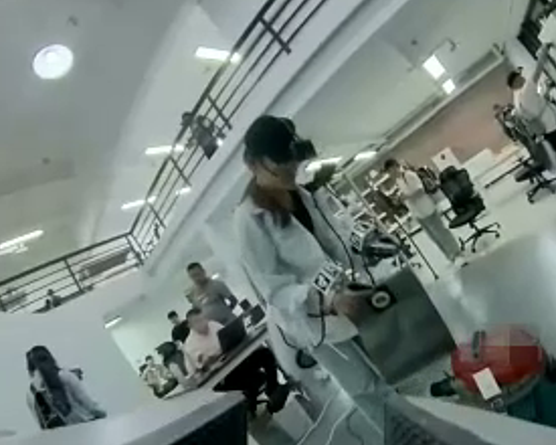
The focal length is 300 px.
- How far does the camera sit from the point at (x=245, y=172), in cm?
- 387.1 cm
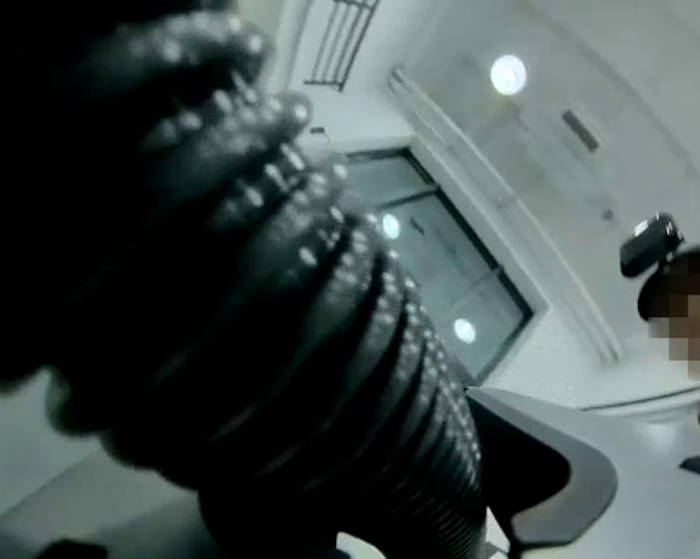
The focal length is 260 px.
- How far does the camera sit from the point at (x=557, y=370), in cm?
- 251.3 cm
